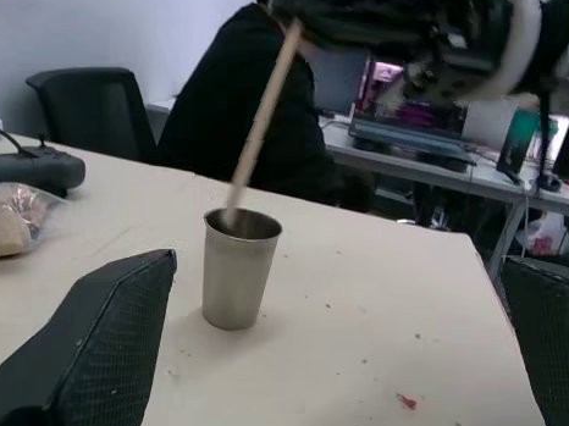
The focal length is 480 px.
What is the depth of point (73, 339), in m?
0.06
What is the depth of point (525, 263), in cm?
9.3
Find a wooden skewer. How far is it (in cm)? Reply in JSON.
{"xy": [287, 49], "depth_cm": 23.3}
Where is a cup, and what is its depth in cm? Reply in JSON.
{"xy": [238, 253], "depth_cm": 35.4}
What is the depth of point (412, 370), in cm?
36.5
